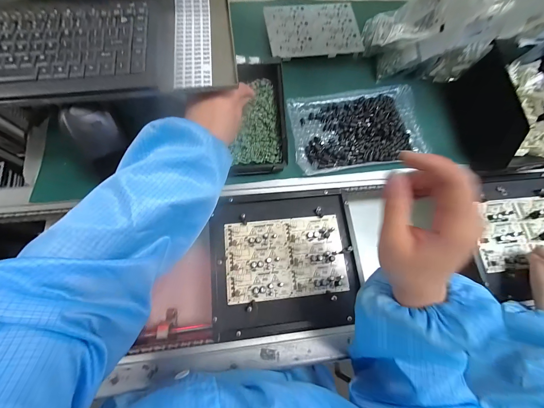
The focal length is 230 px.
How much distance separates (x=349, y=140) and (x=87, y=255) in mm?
460

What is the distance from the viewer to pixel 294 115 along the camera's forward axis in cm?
47.3

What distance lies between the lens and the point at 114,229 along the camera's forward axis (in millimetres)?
242

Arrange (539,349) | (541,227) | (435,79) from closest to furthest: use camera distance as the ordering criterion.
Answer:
(539,349)
(541,227)
(435,79)

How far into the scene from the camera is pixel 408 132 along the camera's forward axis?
0.484 m

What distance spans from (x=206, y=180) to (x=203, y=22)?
235mm

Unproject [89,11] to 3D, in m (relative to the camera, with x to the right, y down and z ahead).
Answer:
(-0.240, -0.254, 0.305)

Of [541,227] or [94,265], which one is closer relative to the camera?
[94,265]

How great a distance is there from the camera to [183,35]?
32.7 centimetres

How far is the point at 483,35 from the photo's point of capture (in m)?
0.423

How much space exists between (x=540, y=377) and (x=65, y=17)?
2.614 feet

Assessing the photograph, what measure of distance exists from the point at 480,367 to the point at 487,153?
38.7cm

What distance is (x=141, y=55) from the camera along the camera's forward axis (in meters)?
0.286

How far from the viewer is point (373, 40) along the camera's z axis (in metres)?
0.503

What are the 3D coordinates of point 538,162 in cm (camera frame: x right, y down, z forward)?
(50.1, -7.8, 43.5)

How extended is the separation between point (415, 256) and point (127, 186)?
0.298m

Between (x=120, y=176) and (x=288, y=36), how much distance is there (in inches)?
18.04

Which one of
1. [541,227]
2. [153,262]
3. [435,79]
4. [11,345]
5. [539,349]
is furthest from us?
[435,79]

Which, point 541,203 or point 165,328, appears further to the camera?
point 541,203

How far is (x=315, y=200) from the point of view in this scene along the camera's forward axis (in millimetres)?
444

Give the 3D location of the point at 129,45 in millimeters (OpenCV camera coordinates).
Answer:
(-180, -199, 290)

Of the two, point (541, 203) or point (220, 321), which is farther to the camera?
point (541, 203)

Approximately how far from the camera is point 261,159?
0.411 m
